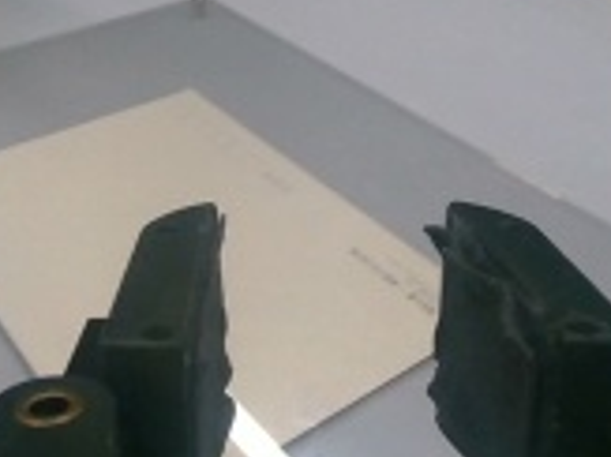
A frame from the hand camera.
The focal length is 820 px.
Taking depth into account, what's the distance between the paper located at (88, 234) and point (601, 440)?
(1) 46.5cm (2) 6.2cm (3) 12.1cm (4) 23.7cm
4
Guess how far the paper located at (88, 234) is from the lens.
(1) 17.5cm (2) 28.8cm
2
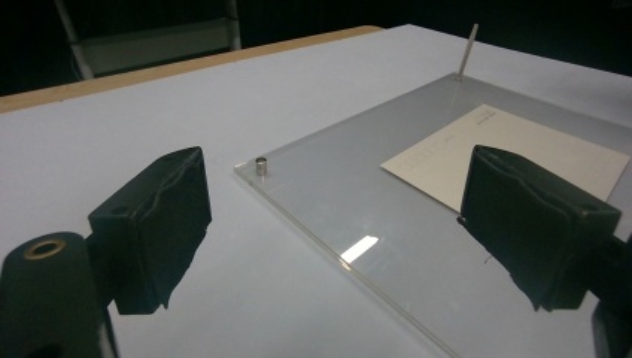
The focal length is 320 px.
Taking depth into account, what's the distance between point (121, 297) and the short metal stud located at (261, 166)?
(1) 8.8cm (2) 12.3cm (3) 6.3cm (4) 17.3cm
4
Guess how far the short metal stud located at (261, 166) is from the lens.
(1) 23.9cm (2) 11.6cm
1
